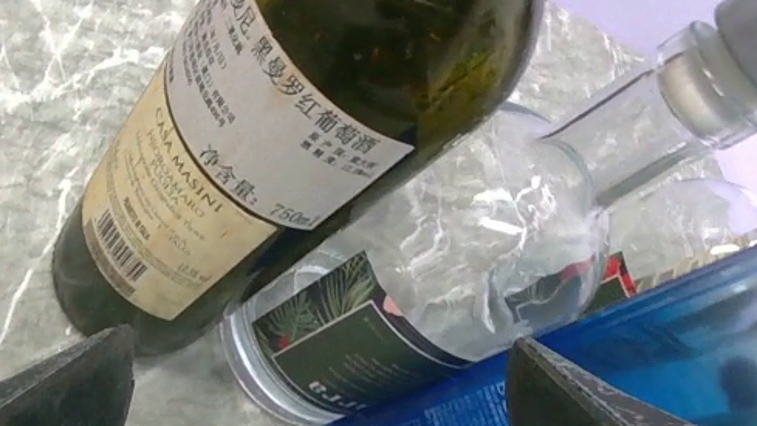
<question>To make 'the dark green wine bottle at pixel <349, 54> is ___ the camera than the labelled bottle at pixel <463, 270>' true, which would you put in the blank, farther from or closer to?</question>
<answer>closer to</answer>
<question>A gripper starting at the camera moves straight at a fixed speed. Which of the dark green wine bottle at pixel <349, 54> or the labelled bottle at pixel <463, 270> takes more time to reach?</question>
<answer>the labelled bottle</answer>
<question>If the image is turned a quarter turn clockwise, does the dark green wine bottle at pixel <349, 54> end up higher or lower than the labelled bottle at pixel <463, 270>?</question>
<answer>higher</answer>
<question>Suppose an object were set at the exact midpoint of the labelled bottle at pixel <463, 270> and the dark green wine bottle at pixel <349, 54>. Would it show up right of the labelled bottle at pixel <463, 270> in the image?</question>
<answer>no</answer>
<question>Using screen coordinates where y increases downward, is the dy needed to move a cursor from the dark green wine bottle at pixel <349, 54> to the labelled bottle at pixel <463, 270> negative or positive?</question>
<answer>positive</answer>
